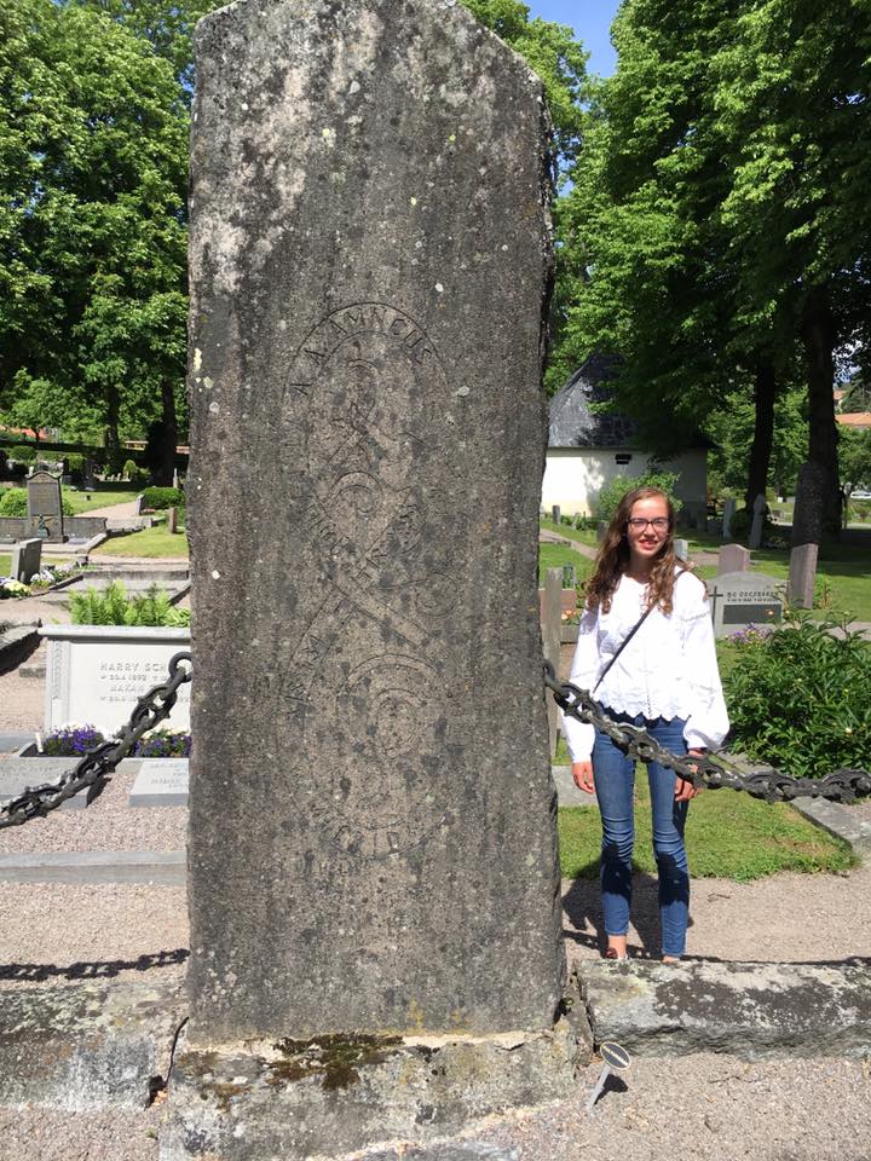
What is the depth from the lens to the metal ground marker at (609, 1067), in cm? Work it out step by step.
Edges: (606, 1042), (591, 1108)
True size across the view: about 20.2 cm
Size in pixels = sqrt((606 - 591)^2 + (1108 - 1042)^2) = 68 px
Focal length: about 920 px
Depth = focal length * true size / size in pixels = 920 * 20.2 / 68 = 273.3 cm
